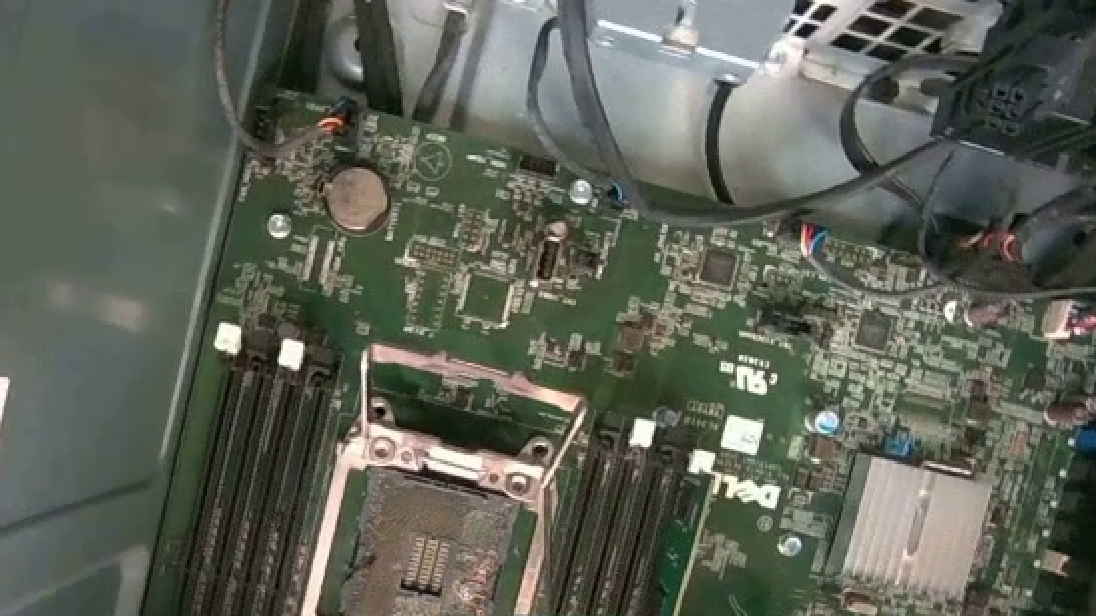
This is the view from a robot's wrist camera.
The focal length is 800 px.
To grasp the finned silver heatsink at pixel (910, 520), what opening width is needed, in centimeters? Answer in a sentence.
To grasp the finned silver heatsink at pixel (910, 520), the gripper must open about 4.7 cm.
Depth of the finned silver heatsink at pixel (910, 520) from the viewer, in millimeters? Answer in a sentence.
Seen from the camera, the finned silver heatsink at pixel (910, 520) lies at a depth of 269 mm.
